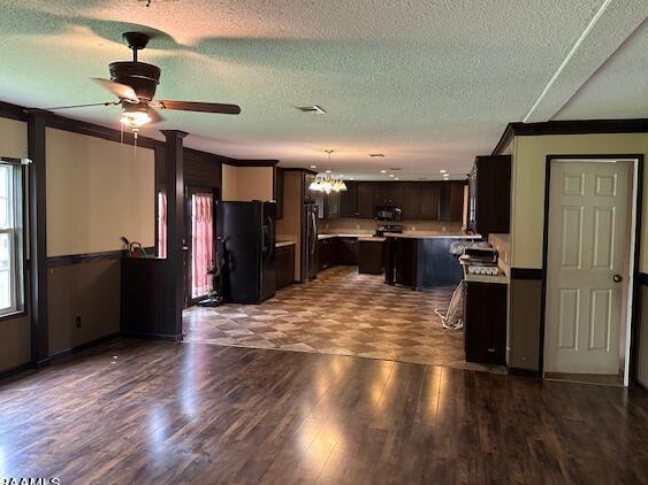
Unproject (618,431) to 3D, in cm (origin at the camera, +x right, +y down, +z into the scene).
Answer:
(199, 128, 352)

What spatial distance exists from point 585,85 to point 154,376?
13.0 feet

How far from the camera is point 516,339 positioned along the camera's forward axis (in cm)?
466

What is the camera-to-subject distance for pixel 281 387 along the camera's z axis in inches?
164

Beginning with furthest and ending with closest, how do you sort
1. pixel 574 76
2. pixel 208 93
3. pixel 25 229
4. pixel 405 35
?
pixel 25 229
pixel 208 93
pixel 574 76
pixel 405 35

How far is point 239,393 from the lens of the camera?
13.2 feet

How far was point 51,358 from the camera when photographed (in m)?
4.71

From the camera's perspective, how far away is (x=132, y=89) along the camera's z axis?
8.14 feet

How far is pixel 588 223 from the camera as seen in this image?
4.55 meters

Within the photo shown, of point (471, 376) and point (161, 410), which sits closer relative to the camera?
point (161, 410)

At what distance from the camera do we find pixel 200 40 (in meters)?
2.48

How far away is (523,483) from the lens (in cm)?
280

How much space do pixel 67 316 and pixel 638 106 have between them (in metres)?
5.27

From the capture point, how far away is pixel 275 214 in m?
8.24

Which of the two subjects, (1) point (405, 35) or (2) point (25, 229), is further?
(2) point (25, 229)

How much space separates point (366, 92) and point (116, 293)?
3765 millimetres

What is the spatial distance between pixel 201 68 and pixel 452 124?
2.67 meters

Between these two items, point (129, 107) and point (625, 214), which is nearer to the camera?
point (129, 107)

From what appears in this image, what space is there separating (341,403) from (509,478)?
1342 millimetres

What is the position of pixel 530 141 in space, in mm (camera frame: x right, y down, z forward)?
(1828, -896, 4555)

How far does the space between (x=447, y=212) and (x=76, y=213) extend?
9.65m

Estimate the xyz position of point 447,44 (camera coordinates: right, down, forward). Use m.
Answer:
(0.60, -0.97, 2.49)

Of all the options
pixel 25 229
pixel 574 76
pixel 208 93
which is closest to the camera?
pixel 574 76
